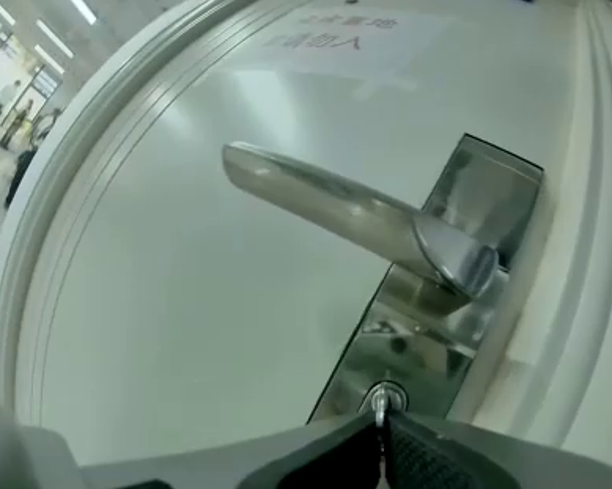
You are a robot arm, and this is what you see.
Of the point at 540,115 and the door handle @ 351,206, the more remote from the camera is the point at 540,115.
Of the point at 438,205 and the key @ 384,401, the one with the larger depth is the point at 438,205.
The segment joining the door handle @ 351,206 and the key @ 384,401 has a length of 9.9 cm.
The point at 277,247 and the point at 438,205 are 11.3 cm apart.
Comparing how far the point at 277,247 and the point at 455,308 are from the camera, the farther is the point at 277,247.
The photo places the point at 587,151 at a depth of 9.3 cm.
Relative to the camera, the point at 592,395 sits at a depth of 3.9 cm.
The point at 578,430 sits 3.6 cm from the camera.
